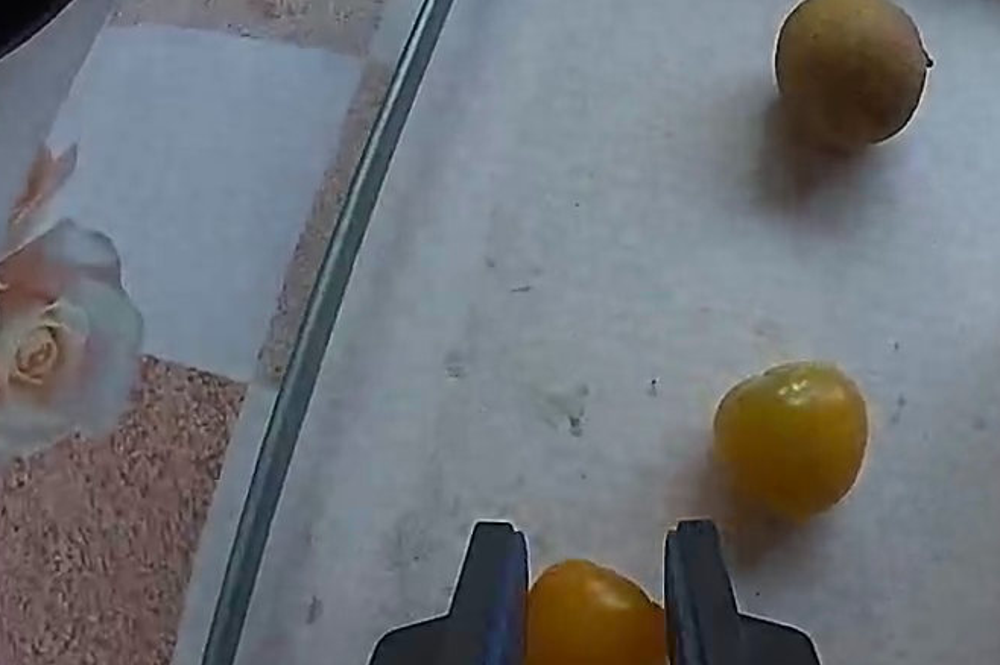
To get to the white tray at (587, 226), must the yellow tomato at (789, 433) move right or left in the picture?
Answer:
Left
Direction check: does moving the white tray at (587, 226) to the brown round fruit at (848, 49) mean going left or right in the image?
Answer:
Right
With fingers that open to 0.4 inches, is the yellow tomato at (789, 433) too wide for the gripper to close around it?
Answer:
Yes
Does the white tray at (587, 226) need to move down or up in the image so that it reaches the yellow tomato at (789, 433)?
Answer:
Down
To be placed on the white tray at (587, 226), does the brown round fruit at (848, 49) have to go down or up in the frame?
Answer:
Down
